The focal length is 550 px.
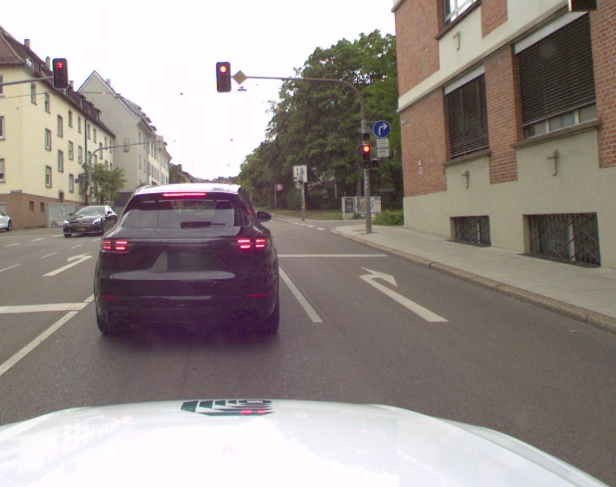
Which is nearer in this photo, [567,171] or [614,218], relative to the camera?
[614,218]

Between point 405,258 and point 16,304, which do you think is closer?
point 16,304

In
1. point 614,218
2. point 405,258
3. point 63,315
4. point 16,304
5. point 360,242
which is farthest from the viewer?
point 360,242

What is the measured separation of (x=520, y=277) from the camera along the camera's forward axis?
32.0 feet

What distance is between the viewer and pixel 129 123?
214 feet

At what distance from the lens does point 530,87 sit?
12.6 m

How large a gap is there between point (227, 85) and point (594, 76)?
38.7 feet

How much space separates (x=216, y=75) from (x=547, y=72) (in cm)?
1069

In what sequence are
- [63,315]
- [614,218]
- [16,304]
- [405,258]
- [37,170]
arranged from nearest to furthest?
1. [63,315]
2. [16,304]
3. [614,218]
4. [405,258]
5. [37,170]

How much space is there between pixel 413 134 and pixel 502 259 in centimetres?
836

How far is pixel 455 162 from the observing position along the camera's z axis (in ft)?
52.2

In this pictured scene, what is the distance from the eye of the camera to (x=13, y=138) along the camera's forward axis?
34.4 meters

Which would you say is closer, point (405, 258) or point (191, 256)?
point (191, 256)

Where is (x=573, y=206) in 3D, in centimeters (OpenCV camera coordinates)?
(475, -74, 1112)

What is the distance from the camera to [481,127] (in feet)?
48.8

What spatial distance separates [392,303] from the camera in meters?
8.06

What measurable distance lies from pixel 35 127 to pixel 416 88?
97.6 feet

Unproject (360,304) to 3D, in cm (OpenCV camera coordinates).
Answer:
(64, 79, 796)

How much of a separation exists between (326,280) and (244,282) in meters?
4.61

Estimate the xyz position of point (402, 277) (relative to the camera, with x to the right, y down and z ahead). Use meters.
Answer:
(1.59, 0.57, 10.45)

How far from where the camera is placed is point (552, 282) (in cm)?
917

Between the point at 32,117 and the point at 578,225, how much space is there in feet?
119

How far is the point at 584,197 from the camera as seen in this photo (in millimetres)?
10791
